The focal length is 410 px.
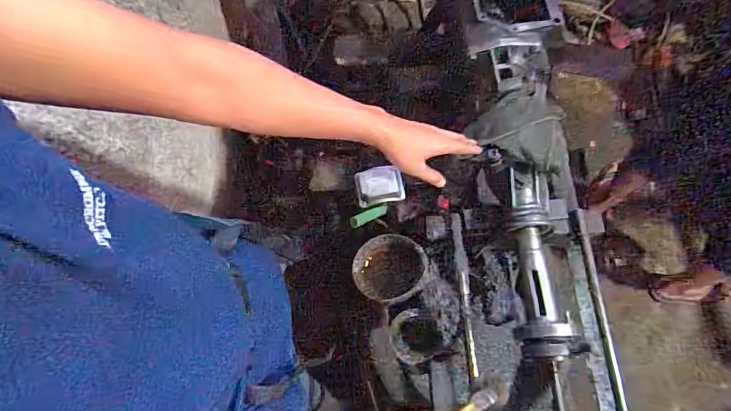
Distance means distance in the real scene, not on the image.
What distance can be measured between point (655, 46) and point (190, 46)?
5.809 ft

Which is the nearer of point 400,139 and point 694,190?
point 400,139

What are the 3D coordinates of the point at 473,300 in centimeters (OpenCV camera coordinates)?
(17.1, 15.0, 65.2)

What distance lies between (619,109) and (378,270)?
134.1 centimetres

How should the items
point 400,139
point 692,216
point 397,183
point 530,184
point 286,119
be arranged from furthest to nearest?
point 692,216 > point 397,183 > point 530,184 > point 400,139 > point 286,119

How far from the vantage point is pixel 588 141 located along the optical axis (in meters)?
1.499

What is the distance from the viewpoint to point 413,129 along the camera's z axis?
1.745 ft

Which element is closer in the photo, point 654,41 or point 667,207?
point 667,207

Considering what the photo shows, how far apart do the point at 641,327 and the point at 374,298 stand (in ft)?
3.511

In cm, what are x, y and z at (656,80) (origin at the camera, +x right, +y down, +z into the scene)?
(106.5, -45.9, 150.8)

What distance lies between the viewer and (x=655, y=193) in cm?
131.5

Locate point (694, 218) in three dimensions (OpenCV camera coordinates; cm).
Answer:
(100.7, 4.0, 126.1)

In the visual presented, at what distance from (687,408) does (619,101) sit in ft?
3.427

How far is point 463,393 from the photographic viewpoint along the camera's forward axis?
24.50 inches

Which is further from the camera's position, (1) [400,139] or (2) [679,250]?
(2) [679,250]

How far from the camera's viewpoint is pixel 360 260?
2.400ft

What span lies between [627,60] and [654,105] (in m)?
0.204

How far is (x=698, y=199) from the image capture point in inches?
50.23

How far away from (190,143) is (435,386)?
90.6 centimetres

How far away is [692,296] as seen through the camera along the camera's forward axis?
1243 millimetres

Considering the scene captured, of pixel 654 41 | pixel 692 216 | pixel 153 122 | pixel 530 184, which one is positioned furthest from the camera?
pixel 654 41

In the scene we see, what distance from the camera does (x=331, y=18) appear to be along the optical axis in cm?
160.9

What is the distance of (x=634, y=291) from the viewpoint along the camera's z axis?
52.12 inches
